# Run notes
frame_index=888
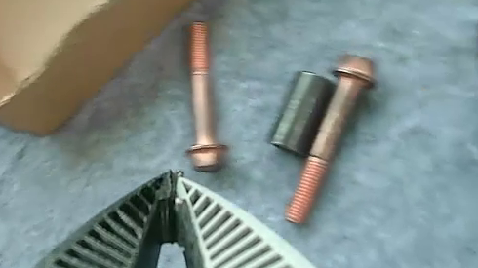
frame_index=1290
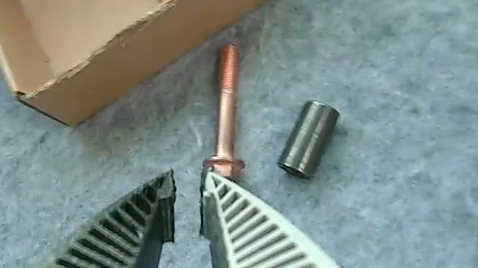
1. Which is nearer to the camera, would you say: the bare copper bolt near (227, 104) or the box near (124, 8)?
the bare copper bolt
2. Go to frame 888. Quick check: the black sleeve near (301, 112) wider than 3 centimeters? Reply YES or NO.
NO
